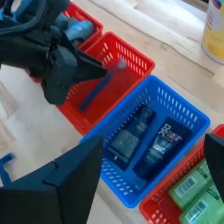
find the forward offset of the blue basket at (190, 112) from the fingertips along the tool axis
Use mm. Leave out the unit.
168
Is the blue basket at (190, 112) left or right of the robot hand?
right
